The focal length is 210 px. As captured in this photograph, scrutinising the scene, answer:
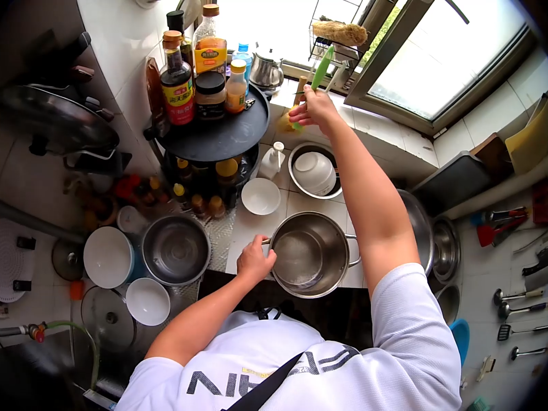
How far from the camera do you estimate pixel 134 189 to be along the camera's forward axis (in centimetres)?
55.1

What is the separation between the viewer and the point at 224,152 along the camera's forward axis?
44.7 centimetres

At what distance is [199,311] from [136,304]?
1.062ft

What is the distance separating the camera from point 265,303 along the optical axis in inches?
48.06

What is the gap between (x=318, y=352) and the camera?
22.6 cm

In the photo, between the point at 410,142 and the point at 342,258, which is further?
the point at 410,142

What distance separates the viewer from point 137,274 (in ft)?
1.822

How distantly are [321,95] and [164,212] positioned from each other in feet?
2.065

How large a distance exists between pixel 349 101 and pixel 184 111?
0.553 metres

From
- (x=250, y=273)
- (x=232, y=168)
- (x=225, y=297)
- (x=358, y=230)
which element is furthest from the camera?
(x=232, y=168)

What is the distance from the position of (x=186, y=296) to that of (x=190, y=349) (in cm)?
34.3

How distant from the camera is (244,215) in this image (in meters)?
0.705

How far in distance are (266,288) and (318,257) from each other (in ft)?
2.340

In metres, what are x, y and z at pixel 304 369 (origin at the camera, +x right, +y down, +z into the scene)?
(0.038, 0.187, 0.187)

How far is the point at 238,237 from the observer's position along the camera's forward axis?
0.679 meters

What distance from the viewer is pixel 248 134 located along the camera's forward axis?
1.544ft

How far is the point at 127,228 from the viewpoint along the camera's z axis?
20.91 inches

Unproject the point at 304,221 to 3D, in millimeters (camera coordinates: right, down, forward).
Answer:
(102, 52, 688)

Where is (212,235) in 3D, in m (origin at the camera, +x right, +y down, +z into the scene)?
(-0.203, 0.098, 0.672)

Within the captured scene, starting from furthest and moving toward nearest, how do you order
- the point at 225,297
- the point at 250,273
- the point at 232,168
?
the point at 232,168 > the point at 250,273 > the point at 225,297

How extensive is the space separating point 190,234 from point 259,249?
0.263 meters

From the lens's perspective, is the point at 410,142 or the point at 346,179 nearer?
the point at 346,179
